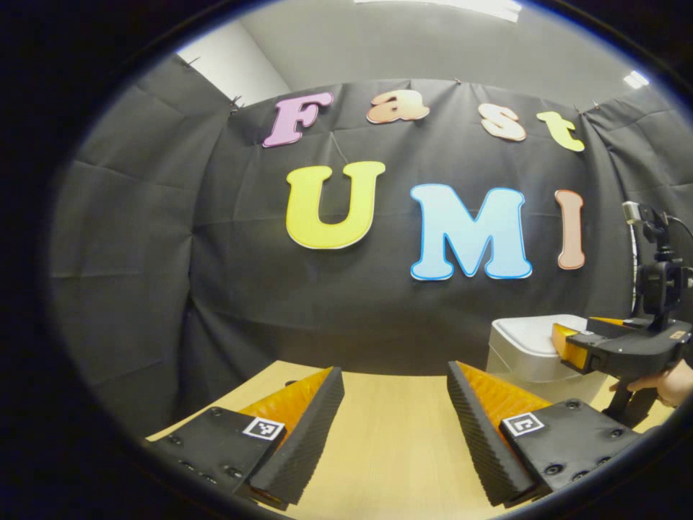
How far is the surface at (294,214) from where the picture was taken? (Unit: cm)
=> 78.5
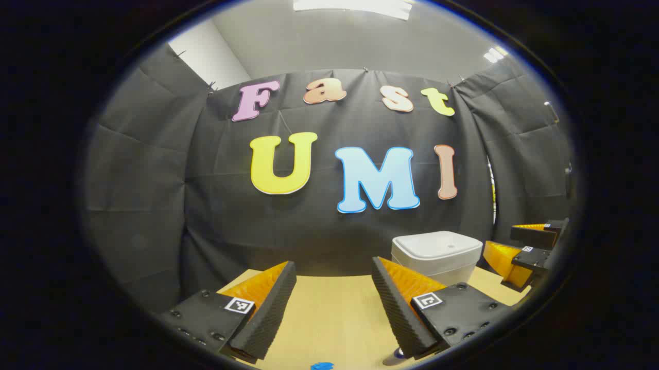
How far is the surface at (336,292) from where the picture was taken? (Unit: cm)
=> 57.7
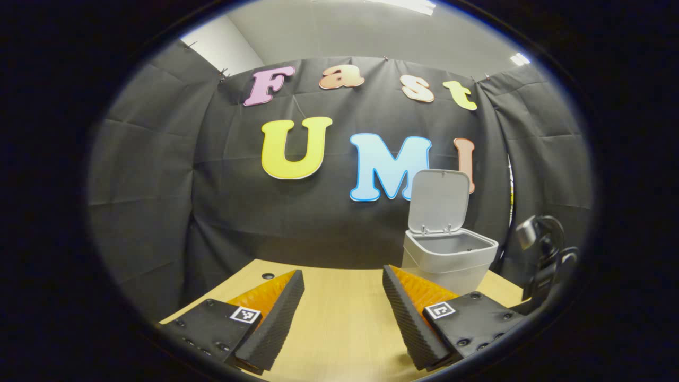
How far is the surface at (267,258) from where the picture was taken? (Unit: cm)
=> 79.7
